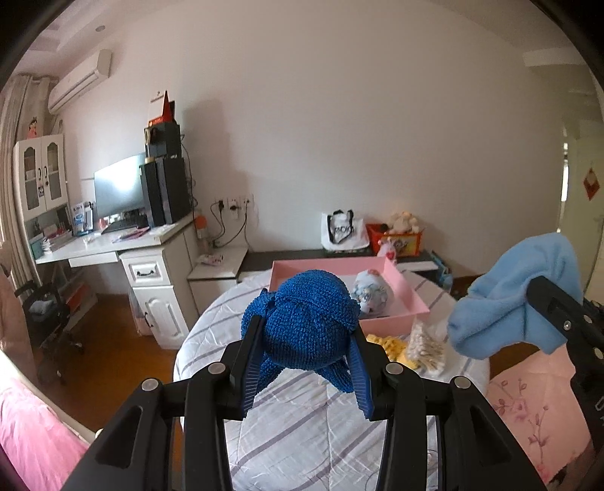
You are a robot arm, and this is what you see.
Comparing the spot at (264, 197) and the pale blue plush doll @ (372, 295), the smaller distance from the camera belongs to the pale blue plush doll @ (372, 295).
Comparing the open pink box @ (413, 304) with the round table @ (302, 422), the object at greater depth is the open pink box.
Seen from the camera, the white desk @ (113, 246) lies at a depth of 106.4 centimeters.
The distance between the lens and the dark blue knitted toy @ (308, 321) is 10.6 centimeters.
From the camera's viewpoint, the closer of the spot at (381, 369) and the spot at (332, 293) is the spot at (381, 369).
